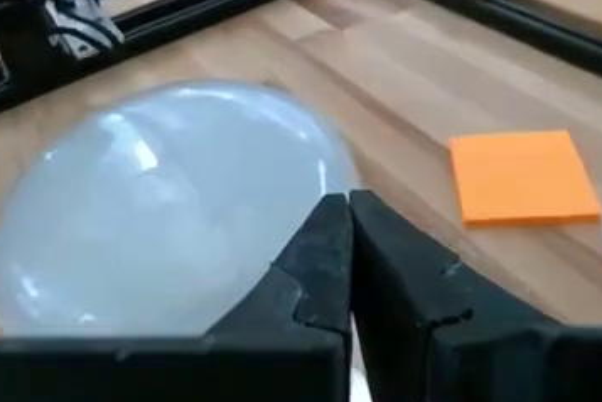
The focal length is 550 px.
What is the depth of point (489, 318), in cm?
6.0
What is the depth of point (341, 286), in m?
0.069
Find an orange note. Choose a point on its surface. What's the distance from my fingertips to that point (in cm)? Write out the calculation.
Where the fingertips would meet: at (351, 224), depth ≈ 10.9 cm
Orange note: at (523, 183), depth ≈ 33.2 cm
Forward = object depth - fingertip depth = 33.2 - 10.9 = 22.3 cm
Right of the fingertips ≈ 12.5 cm
Down from the fingertips ≈ 1.3 cm
Distance = √(forward² + right² + down²) = √(22.3² + 12.5² + 1.3²) = 25.6 cm
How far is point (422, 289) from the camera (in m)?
0.067
